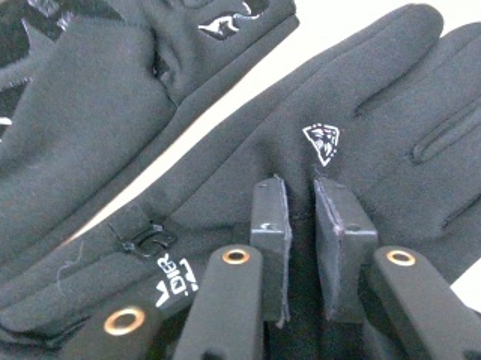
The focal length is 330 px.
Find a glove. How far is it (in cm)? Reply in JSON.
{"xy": [130, 78], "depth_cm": 12.0}
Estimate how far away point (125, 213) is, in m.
0.094
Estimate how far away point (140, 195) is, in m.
0.096
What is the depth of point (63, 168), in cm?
9.4
